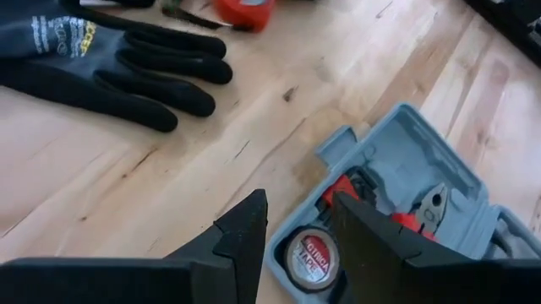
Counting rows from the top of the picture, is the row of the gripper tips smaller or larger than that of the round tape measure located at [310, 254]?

The row number is smaller for the gripper tips.

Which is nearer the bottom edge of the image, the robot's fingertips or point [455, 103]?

The robot's fingertips are closer to the bottom edge than point [455, 103].

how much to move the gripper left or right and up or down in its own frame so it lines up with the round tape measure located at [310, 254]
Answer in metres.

The gripper should go 0.016 metres to the right and 0.076 metres down.

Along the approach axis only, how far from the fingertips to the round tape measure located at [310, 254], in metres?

0.059 metres along the approach axis.

